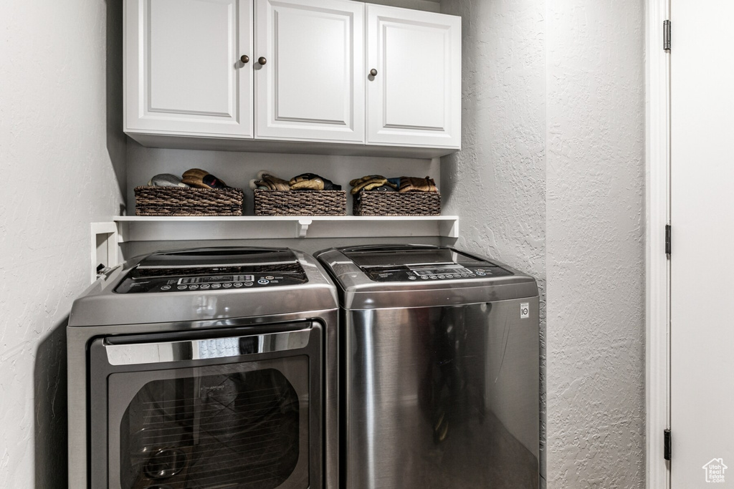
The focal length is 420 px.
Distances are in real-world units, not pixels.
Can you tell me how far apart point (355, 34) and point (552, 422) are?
5.25 feet

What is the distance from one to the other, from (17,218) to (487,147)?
151 centimetres

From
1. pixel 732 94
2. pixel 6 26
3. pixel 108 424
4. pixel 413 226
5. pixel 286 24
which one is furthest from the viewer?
pixel 413 226

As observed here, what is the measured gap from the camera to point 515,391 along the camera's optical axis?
1.38 meters

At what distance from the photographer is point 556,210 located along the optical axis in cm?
142

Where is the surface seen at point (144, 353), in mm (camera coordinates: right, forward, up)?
(-554, 1043, -271)

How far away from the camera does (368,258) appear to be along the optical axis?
1596 mm

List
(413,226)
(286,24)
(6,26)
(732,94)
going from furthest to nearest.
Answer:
1. (413,226)
2. (286,24)
3. (732,94)
4. (6,26)

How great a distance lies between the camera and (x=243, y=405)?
114 cm

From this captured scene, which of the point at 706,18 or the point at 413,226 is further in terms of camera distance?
the point at 413,226

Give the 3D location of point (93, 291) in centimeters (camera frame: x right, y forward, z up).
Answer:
(-70, 108, -12)

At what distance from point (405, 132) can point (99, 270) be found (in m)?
1.23

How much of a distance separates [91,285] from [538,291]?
1400 millimetres

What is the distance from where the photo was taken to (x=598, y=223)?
4.86ft

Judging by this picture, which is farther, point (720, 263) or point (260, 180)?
point (260, 180)

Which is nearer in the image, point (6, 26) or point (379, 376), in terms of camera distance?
point (6, 26)

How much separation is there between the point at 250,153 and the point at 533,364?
1.43 m

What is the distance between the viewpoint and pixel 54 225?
3.35 feet

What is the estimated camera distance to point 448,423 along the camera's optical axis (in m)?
1.31

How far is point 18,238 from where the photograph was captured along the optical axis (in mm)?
858

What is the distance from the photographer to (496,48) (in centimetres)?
165

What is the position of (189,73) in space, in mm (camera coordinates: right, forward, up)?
(-628, 1484, 607)

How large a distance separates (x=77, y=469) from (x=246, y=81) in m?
1.28
